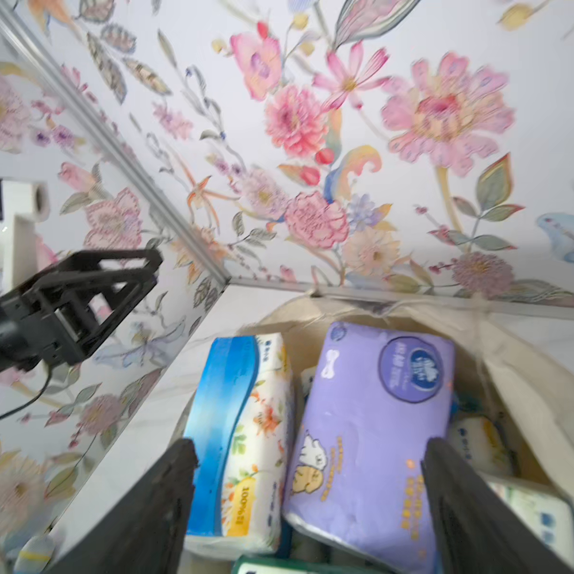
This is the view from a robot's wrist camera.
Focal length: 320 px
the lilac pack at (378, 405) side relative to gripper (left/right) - right
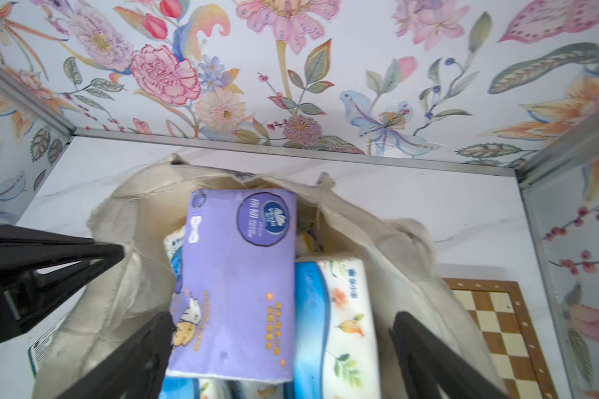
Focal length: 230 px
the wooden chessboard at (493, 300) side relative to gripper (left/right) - right
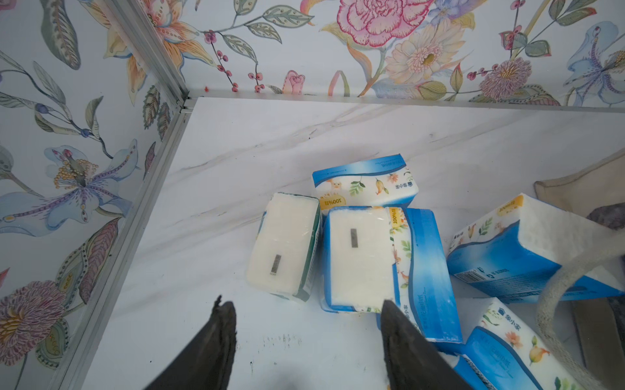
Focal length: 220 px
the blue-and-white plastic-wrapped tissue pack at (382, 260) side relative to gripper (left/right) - right
